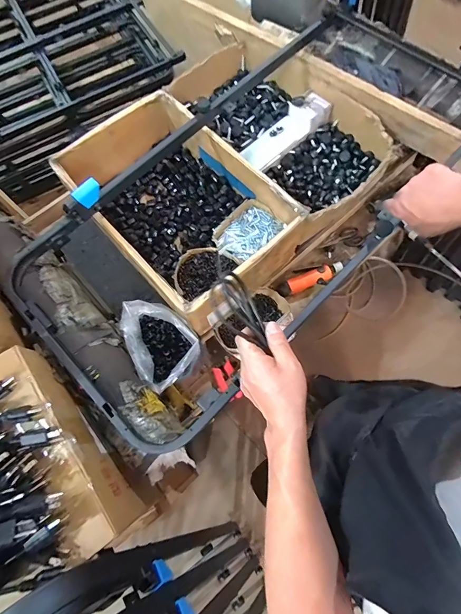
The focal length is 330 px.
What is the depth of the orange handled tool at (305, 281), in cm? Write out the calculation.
Edge pixels: (276, 291), (343, 266)
Actual size parallel to the image plane ≈ 18.6 cm
Size in the image = √((343 - 276)² + (291 - 266)²) = 72 px
Depth = focal length · actual size / size in the image = 330 · 18.6 / 72 = 85.3 cm
